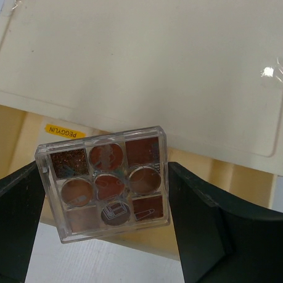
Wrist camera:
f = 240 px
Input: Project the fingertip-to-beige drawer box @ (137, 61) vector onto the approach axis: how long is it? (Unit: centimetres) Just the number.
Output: 7
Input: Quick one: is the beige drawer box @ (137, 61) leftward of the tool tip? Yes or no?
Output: no
